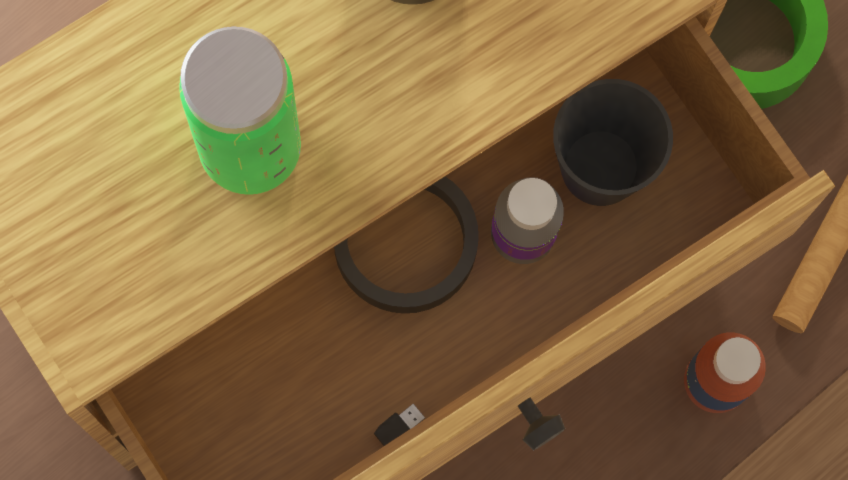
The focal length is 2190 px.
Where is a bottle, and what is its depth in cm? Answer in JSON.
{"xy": [526, 220], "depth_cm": 134.7}
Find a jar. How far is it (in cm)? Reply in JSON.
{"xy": [241, 109], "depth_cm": 114.4}
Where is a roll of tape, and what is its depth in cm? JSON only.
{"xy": [430, 294], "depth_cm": 140.2}
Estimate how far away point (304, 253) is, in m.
1.28
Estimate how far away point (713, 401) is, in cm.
153.3
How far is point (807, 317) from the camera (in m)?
1.57
